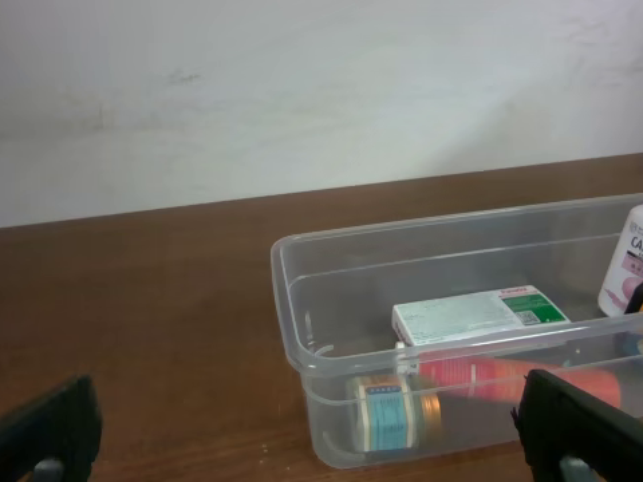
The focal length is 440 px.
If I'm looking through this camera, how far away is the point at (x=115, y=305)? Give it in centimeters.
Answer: 41 cm
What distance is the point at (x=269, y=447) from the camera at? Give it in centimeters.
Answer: 28 cm
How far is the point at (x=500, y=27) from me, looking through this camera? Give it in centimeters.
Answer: 58 cm
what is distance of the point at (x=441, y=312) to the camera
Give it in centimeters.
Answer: 34 cm
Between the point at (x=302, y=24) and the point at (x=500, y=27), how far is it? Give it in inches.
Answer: 10 in
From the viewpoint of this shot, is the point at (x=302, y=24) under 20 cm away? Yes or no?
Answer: No
